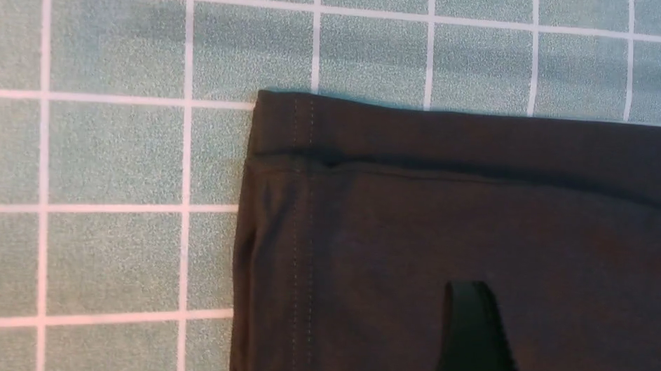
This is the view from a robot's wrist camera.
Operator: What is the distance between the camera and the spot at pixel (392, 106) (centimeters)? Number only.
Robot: 25.0
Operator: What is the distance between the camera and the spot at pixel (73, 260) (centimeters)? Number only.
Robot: 22.7
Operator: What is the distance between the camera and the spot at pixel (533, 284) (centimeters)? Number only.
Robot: 26.3
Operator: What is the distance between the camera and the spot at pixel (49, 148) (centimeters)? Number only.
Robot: 22.3
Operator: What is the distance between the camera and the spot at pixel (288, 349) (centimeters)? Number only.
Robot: 24.2
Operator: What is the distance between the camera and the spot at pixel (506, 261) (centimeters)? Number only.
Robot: 26.0
